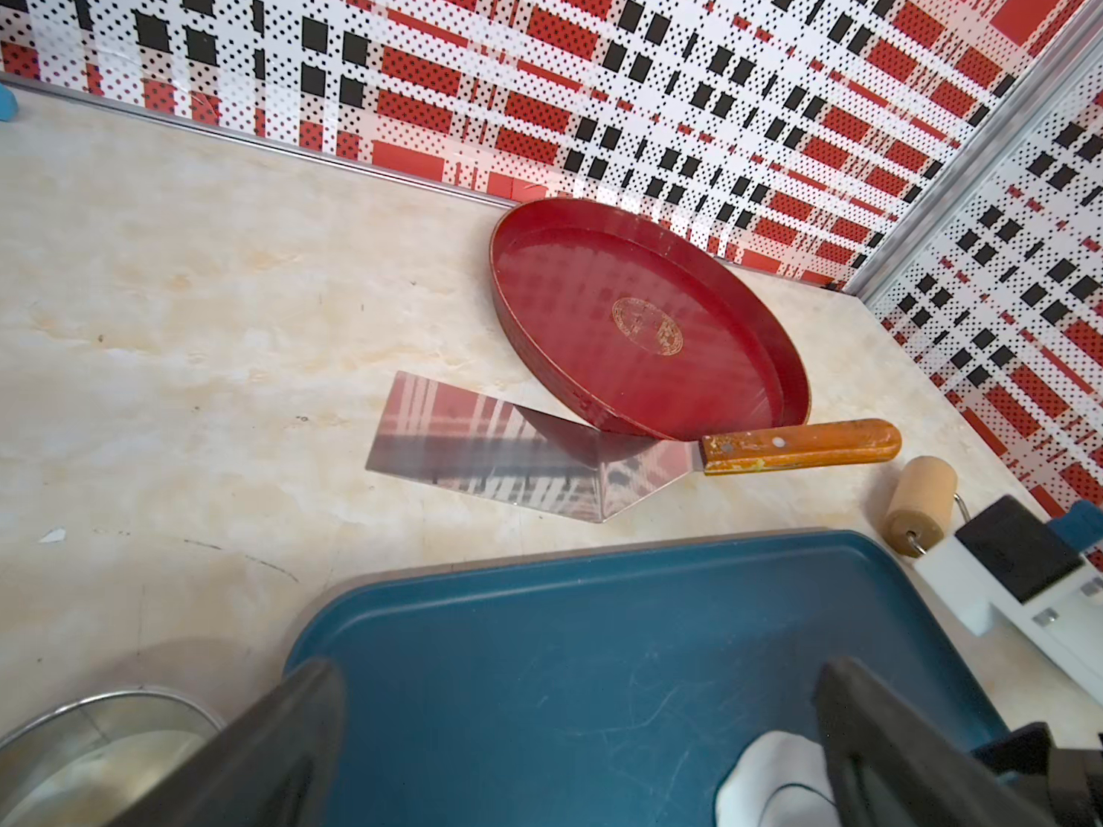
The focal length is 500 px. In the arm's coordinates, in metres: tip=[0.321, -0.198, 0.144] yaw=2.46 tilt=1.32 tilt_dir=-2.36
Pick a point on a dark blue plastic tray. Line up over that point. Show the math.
Dark blue plastic tray: pixel (563, 695)
Going straight down, the gripper lands at: (437, 825)
Gap right in the picture ≈ 0.047 m
Gap up in the picture ≈ 0.044 m
Picture right, in the arm's axes = (cos(yaw), sin(yaw)) = (cos(2.46), sin(2.46)) = (-0.777, 0.630)
Picture up, in the arm's axes = (-sin(yaw), cos(yaw)) = (-0.630, -0.777)
Move = gap right · picture right + gap up · picture up = 0.047 · (-0.777, 0.630) + 0.044 · (-0.630, -0.777) = (-0.064, -0.005) m
Goal = tip + move = (0.321, -0.198) + (-0.064, -0.005) = (0.257, -0.203) m
Distance to move = √((-0.064)² + (-0.005)²) = 0.064 m
Already lined up (within 0.02 m)? 0.064 ≥ 0.02, so no
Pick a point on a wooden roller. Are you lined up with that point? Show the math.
Wooden roller: pixel (920, 509)
Going straight down, the gripper lands at: (437, 825)
Gap right in the picture ≈ 0.313 m
Gap up in the picture ≈ 0.187 m
Picture right, in the arm's axes = (cos(yaw), sin(yaw)) = (cos(2.46), sin(2.46)) = (-0.777, 0.630)
Picture up, in the arm's axes = (-sin(yaw), cos(yaw)) = (-0.630, -0.777)
Move = gap right · picture right + gap up · picture up = 0.313 · (-0.777, 0.630) + 0.187 · (-0.630, -0.777) = (-0.361, 0.052) m
Goal = tip + move = (0.321, -0.198) + (-0.361, 0.052) = (-0.040, -0.146) m
Distance to move = √((-0.361)² + 0.052²) = 0.365 m
Lined up (within 0.02 m)? 0.365 ≥ 0.02, so no
